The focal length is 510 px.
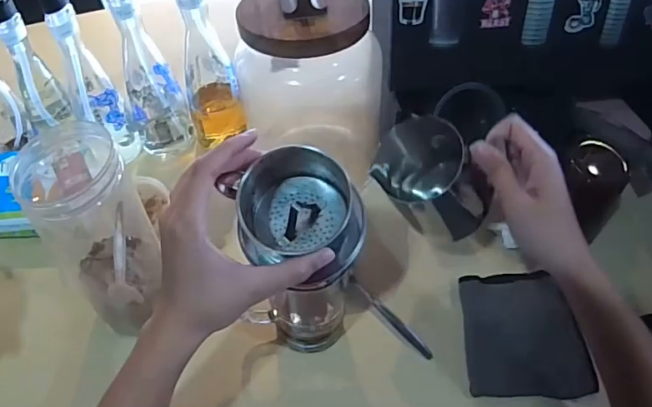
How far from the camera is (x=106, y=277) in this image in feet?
1.304

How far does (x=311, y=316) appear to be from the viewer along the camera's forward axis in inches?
16.75

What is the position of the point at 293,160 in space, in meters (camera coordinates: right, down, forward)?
(-0.022, -0.030, 0.356)

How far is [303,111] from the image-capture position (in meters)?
0.616

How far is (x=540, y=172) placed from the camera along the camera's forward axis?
335mm

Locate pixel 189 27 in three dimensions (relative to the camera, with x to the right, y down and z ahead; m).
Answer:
(-0.145, -0.192, 0.518)

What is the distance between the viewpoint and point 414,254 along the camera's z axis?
0.529 meters

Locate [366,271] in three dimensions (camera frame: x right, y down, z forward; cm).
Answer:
(4.1, 6.9, 51.9)

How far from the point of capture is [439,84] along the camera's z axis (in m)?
0.526

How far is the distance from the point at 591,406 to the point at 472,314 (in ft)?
0.513

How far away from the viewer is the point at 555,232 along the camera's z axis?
322 millimetres

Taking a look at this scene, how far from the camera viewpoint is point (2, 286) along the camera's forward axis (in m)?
0.508

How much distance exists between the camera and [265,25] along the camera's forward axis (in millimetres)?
429

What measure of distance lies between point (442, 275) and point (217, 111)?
31.6 centimetres

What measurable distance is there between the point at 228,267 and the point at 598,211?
1.227 ft
